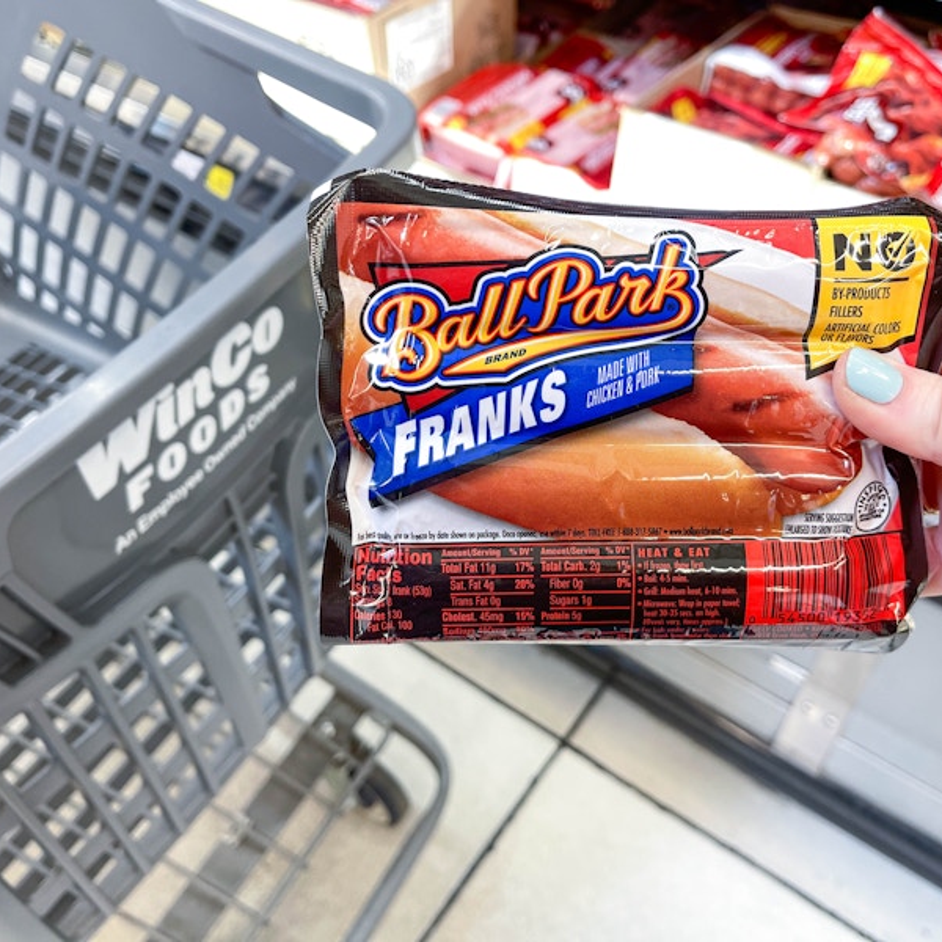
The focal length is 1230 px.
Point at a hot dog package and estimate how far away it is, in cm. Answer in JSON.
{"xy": [616, 416], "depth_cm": 36.6}
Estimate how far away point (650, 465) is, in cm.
36.9
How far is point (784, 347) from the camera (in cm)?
36.5
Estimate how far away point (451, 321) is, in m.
0.36
